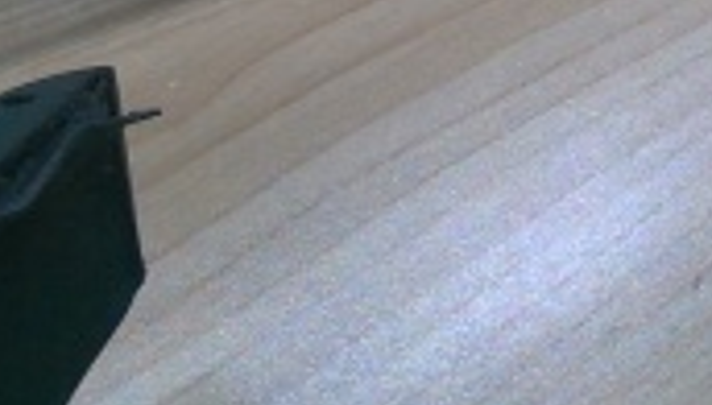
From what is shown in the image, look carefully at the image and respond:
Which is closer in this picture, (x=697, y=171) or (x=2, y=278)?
(x=2, y=278)

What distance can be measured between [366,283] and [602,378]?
0.038m

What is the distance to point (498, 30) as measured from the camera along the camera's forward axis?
167 millimetres

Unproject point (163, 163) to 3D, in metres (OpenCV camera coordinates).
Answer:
(-0.031, -0.007, 0.151)

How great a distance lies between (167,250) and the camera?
142mm

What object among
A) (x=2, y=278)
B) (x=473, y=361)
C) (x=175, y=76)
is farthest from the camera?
(x=175, y=76)

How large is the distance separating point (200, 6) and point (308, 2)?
2.0 cm

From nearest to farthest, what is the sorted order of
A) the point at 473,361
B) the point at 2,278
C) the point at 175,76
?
1. the point at 2,278
2. the point at 473,361
3. the point at 175,76

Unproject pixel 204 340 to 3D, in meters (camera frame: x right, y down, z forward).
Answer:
(-0.021, 0.020, 0.135)

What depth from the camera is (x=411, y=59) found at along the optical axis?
0.163 m

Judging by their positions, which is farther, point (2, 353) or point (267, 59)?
point (267, 59)

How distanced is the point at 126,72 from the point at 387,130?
4.7cm

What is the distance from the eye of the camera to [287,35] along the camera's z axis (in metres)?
0.165

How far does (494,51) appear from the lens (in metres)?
0.164

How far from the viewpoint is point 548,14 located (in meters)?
0.170

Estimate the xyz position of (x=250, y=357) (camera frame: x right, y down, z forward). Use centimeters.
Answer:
(-1.5, 2.2, 13.4)

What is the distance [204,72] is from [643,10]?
0.279 feet

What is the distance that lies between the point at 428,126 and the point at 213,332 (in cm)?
5.0

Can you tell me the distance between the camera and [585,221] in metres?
0.146

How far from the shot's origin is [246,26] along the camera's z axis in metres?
0.166

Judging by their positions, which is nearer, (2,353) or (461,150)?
(2,353)

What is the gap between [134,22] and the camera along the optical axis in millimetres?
166
